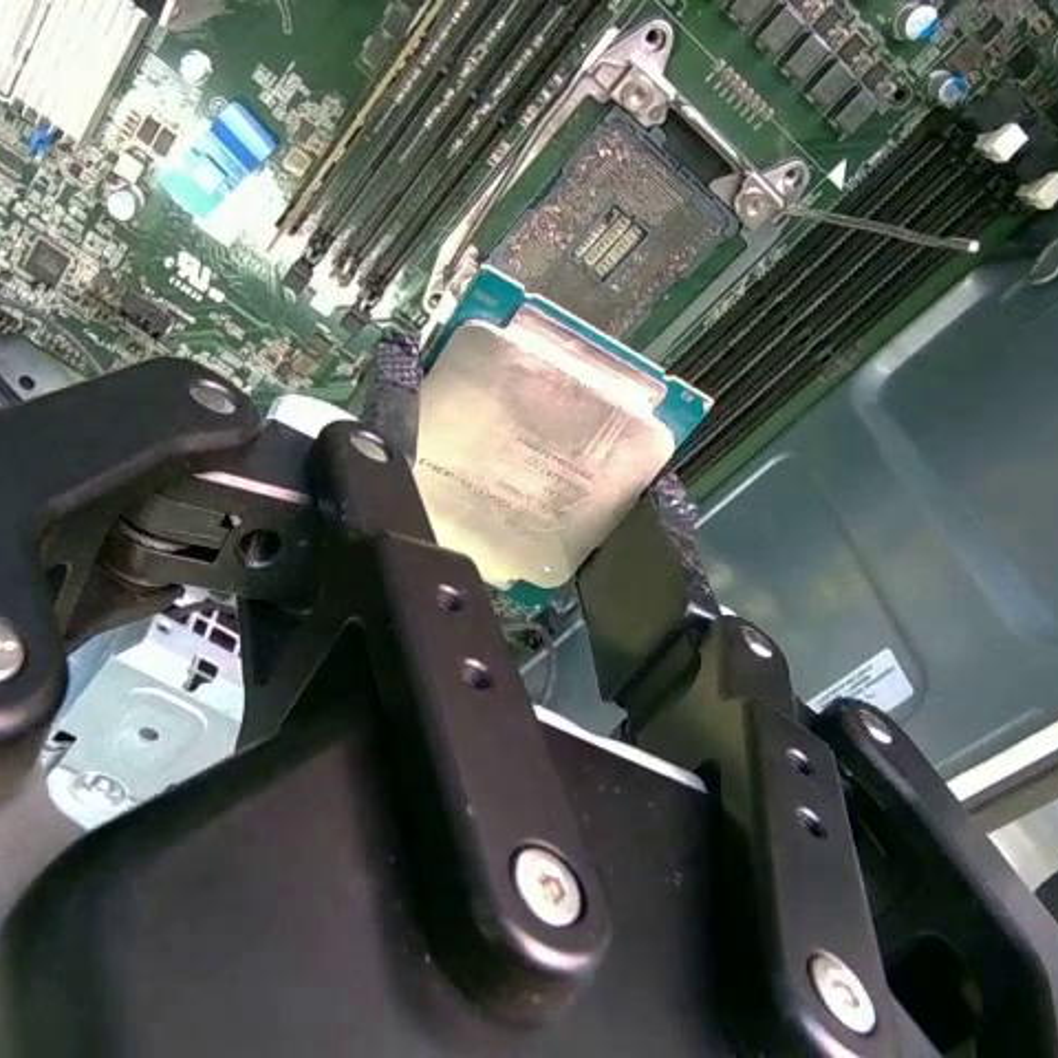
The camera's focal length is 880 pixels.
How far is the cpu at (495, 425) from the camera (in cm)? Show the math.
True size ≈ 4.2 cm
Endpoints: (422, 380), (628, 508)
Size in pixels = √((628 − 422)² + (508 − 380)²) = 243 px
Distance from the camera = focal length × true size / size in pixels = 880 × 4.2 / 243 = 15.2 cm
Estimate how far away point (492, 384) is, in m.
0.138
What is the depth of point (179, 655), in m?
0.254
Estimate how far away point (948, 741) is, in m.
0.184
